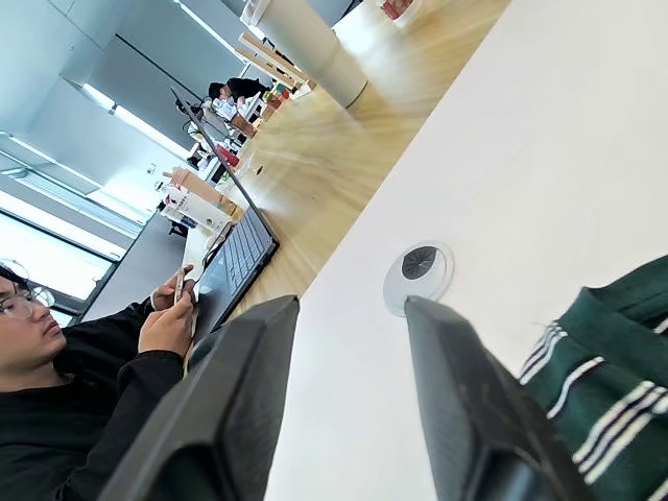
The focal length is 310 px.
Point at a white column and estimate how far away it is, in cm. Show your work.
Position in the image: (304, 41)
Opposite edges: (292, 62), (325, 23)
Size in pixels = sqrt((325 - 292)^2 + (62 - 23)^2) = 51 px
Actual size: about 7.6 cm
Distance = focal length * actual size / size in pixels = 310 * 7.6 / 51 = 46.2 cm
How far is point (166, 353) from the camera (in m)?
0.538
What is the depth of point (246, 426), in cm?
6.2
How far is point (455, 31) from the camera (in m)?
0.373
